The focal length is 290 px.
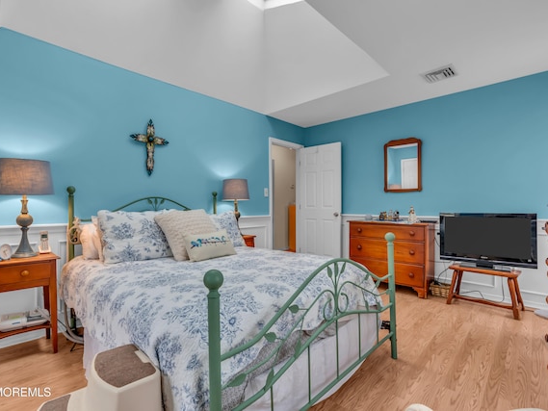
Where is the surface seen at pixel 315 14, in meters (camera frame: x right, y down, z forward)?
(0.48, -2.23, 3.46)

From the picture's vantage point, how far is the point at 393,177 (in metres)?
4.11

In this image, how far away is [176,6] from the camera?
303 centimetres

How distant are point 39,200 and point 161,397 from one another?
212 centimetres

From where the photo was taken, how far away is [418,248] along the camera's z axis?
3.44m

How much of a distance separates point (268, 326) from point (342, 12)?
2154mm

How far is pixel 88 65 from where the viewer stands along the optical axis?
8.59ft

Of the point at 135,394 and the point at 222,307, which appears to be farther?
the point at 222,307

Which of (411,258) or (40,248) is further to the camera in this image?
(411,258)

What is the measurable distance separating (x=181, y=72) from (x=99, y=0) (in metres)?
0.93

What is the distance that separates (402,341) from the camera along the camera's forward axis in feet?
7.77

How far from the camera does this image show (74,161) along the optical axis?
2.53 m

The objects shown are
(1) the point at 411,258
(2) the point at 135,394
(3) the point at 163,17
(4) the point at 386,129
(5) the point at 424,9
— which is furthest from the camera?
(4) the point at 386,129

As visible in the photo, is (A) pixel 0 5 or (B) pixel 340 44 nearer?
(A) pixel 0 5

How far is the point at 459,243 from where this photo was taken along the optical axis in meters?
3.33

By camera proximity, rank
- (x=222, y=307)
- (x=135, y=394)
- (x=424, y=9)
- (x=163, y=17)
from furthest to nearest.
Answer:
(x=163, y=17), (x=424, y=9), (x=222, y=307), (x=135, y=394)

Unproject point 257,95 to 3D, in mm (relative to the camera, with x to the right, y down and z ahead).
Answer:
(-235, -1548, 4142)

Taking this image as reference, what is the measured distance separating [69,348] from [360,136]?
165 inches

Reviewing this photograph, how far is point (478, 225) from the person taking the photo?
324 cm

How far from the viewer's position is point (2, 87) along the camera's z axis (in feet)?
7.15

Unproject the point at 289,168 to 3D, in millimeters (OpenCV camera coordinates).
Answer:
(326, -790, 6365)

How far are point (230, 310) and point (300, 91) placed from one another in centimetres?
327

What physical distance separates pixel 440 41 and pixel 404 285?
257 centimetres
